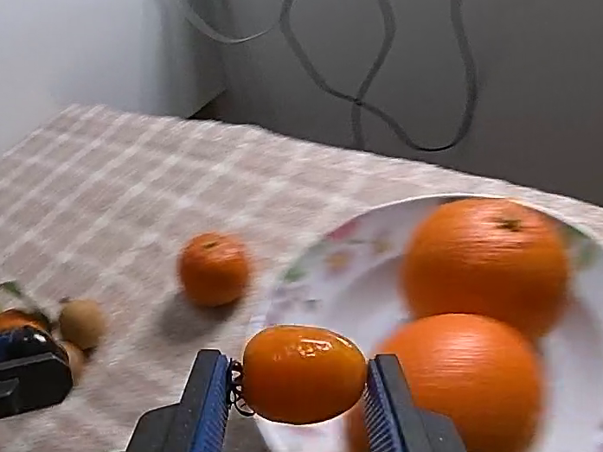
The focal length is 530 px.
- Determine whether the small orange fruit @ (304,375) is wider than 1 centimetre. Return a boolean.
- true
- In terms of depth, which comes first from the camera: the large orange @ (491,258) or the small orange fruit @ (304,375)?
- the small orange fruit
